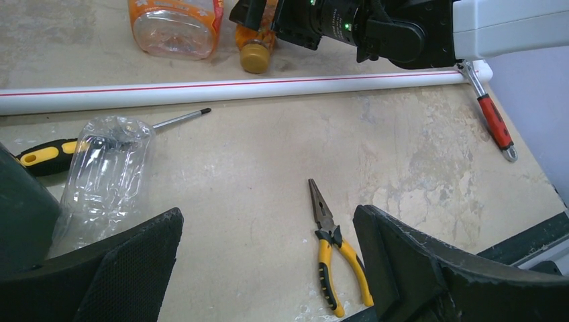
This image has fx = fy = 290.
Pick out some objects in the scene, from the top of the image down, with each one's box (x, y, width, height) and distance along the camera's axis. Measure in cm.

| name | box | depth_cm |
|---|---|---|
| white plastic pipe | [0, 60, 493, 55] | 29.2 |
| yellow black screwdriver | [15, 108, 196, 68] | 27.3 |
| yellow needle-nose pliers | [309, 179, 64, 138] | 35.1 |

